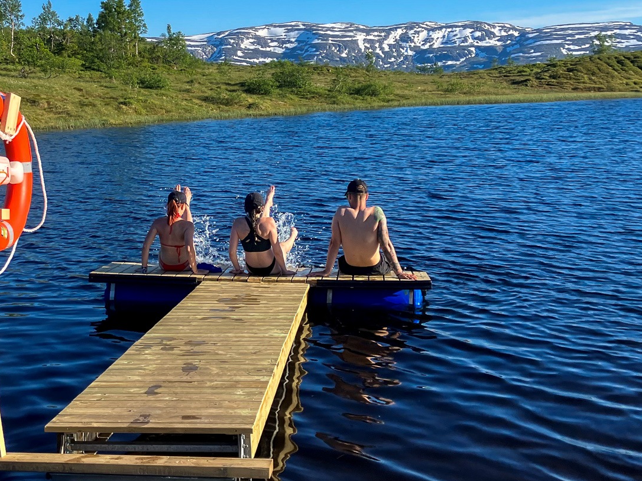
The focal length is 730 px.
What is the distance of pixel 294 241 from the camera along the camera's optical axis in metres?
15.8

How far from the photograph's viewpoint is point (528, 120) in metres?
58.4

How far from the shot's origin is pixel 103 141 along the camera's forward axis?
138ft

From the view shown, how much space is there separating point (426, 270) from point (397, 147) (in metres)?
25.9

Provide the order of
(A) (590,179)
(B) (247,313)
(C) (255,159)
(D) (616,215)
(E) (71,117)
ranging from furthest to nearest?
(E) (71,117) → (C) (255,159) → (A) (590,179) → (D) (616,215) → (B) (247,313)

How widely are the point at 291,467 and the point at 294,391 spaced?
1.88 meters

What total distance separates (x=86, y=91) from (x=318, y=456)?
6519 cm

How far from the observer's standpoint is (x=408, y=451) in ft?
24.7

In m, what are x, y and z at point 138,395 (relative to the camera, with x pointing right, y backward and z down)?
(-1.71, -6.73, 1.44)

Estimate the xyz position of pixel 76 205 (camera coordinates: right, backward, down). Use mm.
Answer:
(-7624, -21969, -1093)

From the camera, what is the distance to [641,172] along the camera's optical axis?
2828 centimetres

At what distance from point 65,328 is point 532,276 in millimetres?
8468

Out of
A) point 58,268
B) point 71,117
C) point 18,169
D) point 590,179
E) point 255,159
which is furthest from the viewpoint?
point 71,117

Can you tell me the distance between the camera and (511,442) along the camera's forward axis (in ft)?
25.5

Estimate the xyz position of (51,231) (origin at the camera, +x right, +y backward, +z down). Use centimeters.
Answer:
(-700, -1829, -23)

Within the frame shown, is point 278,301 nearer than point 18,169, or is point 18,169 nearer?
point 18,169

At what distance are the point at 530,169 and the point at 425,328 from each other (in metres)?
20.2

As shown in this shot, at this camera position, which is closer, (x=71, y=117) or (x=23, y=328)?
(x=23, y=328)

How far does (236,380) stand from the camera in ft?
23.4

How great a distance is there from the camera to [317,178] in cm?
2856

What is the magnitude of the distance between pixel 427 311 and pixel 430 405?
11.5 ft

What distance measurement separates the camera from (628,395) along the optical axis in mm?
8850

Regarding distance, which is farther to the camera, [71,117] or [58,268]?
[71,117]
